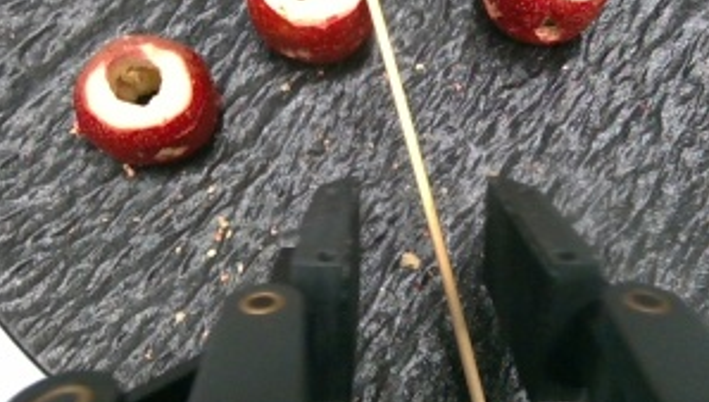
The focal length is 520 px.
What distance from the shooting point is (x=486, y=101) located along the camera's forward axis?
12.9cm

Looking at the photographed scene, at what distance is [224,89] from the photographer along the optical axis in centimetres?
12.9

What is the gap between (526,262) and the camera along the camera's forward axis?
0.256 ft

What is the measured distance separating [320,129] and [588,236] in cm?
6.9

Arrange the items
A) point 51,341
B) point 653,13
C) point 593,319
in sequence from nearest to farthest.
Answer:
point 593,319, point 51,341, point 653,13

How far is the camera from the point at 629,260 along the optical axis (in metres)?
0.12

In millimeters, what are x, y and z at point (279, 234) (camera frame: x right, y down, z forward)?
(-17, 8, 121)

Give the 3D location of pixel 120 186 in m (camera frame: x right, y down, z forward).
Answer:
(-0.054, -0.003, 0.120)

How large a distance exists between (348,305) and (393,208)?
0.170 feet

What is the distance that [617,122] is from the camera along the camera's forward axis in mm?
125

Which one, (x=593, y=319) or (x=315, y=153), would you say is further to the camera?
(x=315, y=153)

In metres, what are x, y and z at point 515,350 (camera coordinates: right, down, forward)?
(0.026, 0.024, 0.083)

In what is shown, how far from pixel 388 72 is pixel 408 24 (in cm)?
1.4

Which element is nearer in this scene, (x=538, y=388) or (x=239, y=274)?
(x=538, y=388)

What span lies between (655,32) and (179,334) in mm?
135

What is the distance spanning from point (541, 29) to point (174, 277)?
0.10 meters

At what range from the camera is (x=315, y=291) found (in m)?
0.07

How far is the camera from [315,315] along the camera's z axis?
0.07 metres

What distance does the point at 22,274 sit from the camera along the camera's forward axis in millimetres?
110

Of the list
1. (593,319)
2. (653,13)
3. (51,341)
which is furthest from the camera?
(653,13)

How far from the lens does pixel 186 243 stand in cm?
11.9

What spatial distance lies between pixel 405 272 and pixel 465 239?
1.6 centimetres
